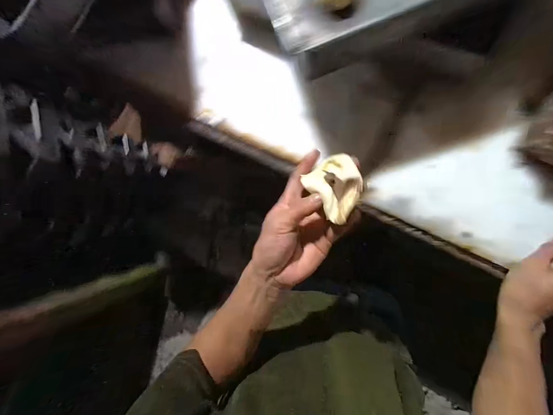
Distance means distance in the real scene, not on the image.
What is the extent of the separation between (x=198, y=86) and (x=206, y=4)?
5.00 inches

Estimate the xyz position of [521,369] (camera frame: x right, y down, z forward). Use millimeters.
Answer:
(301, 198, 302)

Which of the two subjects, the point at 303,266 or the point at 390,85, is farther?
the point at 390,85

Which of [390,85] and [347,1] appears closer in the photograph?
[347,1]

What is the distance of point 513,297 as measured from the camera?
30.9 cm

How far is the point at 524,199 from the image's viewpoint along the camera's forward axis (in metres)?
0.391

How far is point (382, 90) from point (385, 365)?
0.418 meters

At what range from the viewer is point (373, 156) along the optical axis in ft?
1.404

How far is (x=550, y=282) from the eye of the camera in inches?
11.27

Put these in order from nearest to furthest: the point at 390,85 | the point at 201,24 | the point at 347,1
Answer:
the point at 347,1 → the point at 390,85 → the point at 201,24

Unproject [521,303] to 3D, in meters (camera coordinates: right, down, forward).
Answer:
(0.300, 0.117, 0.302)

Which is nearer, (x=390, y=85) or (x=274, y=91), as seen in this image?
(x=390, y=85)

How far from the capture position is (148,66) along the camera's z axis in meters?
0.503

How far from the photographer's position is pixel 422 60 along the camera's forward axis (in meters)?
0.348

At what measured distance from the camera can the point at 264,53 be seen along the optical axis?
1.519 feet

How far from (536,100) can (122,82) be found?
0.698 m

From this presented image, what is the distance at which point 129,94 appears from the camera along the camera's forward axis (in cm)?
50.1

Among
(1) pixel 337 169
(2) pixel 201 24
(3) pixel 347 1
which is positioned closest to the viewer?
(1) pixel 337 169

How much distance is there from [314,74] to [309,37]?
0.045 metres

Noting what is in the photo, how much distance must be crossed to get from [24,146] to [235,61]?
2.512 feet

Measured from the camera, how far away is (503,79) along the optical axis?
0.380 m

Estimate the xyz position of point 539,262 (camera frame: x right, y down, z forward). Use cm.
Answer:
(32.1, 6.7, 30.1)

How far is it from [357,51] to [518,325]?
40.3cm
